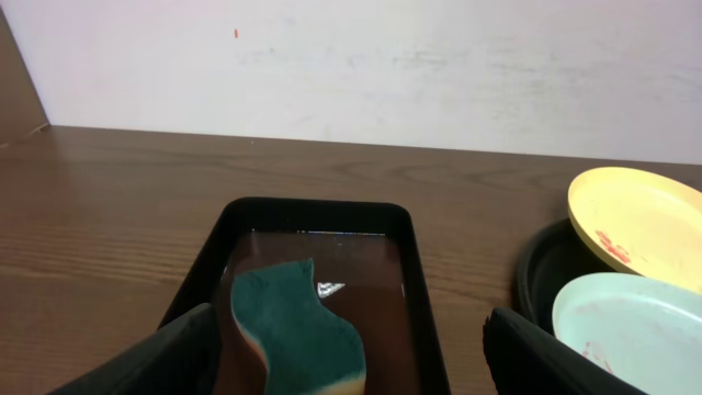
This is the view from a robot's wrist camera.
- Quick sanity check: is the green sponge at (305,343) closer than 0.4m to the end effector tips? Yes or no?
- Yes.
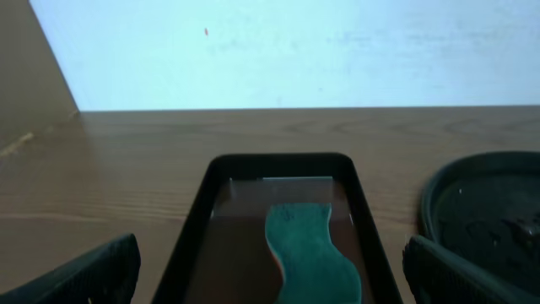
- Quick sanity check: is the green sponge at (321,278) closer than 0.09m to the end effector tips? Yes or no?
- No.
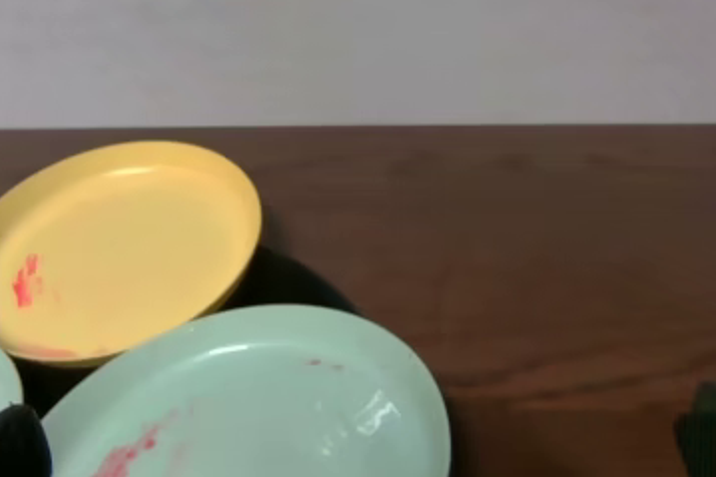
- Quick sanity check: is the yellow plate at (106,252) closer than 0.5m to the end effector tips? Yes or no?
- Yes.
